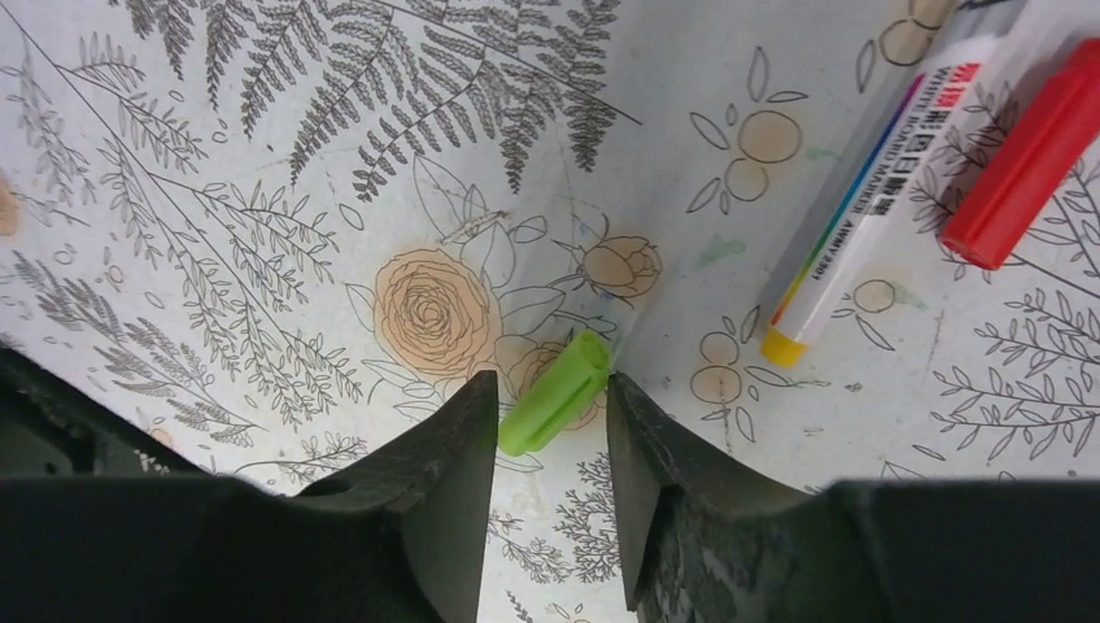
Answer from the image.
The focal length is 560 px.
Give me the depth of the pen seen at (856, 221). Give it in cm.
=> About 11.4 cm from the camera.
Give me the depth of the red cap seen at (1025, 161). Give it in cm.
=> About 10.1 cm from the camera.
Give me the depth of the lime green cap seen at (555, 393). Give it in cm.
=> About 15.1 cm from the camera.
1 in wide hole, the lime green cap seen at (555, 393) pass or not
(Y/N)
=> Y
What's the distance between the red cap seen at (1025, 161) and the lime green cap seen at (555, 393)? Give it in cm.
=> Best guess: 11.0 cm.
